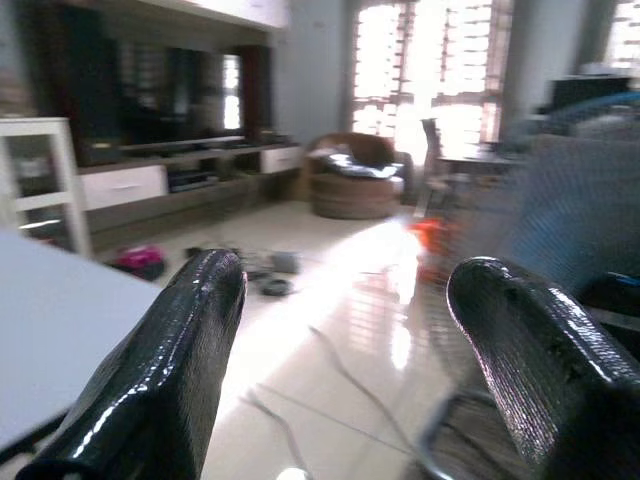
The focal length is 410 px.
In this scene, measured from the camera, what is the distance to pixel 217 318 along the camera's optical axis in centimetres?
8.1

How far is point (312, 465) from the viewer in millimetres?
1015

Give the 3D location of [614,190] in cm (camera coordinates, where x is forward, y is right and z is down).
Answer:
(47.6, 34.7, -5.3)

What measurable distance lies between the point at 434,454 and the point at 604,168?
456 mm

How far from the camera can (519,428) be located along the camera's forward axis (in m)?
0.077

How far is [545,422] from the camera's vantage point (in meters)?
0.068

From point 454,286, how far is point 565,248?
47.3cm

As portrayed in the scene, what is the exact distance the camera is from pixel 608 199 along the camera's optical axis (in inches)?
18.82

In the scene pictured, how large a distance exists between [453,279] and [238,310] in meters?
0.055

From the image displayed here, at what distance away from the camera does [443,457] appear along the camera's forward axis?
601 millimetres

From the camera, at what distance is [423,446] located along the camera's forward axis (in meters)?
0.613

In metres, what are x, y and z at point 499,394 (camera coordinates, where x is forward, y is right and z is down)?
(0.085, 0.038, 0.033)

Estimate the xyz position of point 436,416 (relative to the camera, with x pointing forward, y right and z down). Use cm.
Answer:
(66.9, 19.3, 30.0)

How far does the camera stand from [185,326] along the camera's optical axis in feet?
0.222

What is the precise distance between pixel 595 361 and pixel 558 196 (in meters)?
0.513

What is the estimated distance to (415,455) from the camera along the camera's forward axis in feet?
1.978
